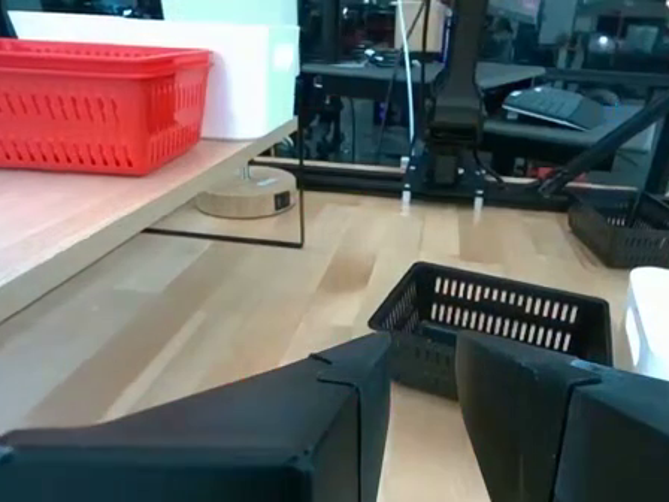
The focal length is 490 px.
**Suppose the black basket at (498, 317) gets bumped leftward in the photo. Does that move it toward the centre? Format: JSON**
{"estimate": "yes"}

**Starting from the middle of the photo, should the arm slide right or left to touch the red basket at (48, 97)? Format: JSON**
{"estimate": "left"}

